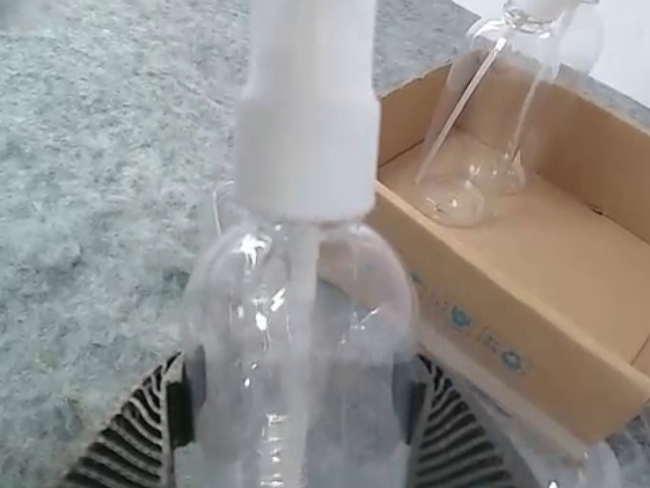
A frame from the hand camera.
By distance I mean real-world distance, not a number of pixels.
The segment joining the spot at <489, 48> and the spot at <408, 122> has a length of 7.4 cm.
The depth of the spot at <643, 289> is 29.9 cm.
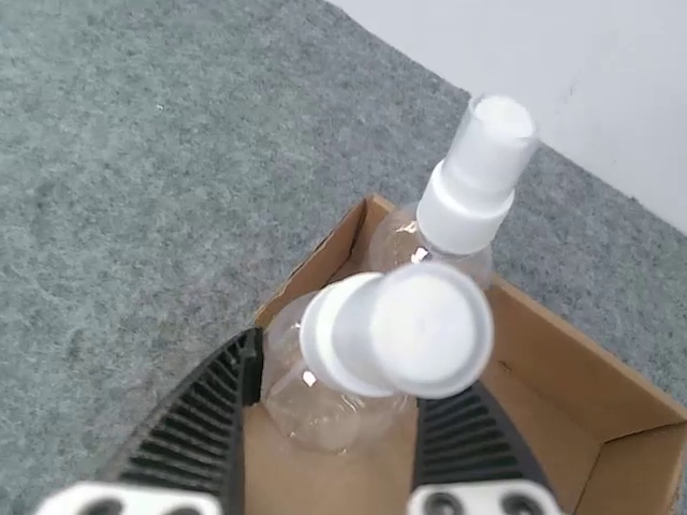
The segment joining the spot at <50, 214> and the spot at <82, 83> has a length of 12.1 cm.
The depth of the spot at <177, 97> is 37.1 cm.
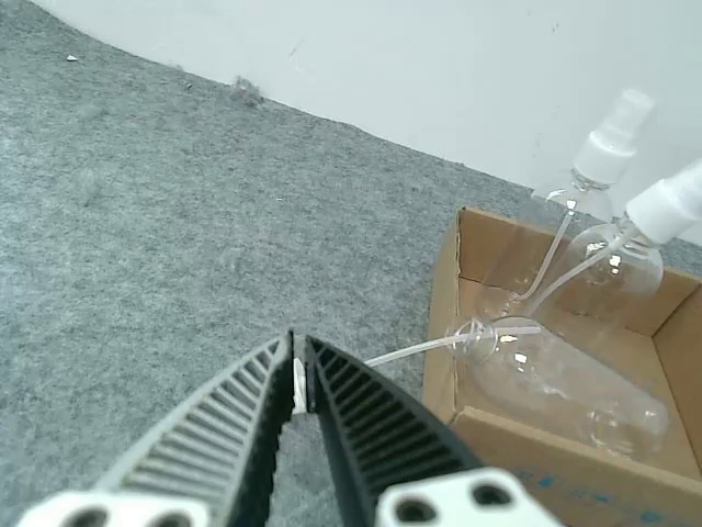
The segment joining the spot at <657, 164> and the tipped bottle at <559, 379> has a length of 25.3 cm.
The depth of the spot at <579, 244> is 23.4 cm.
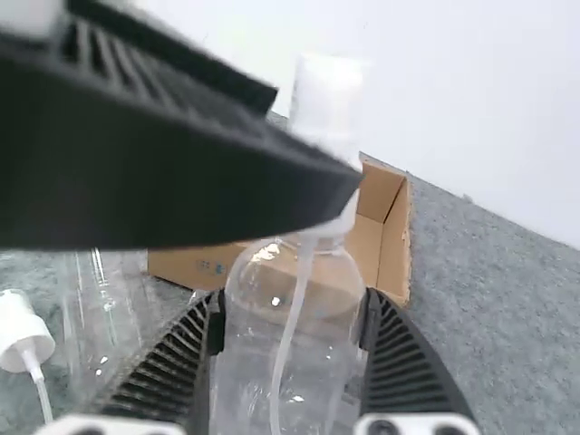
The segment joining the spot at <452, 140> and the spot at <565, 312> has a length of 20.9 cm.
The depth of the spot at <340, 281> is 12.4 cm.
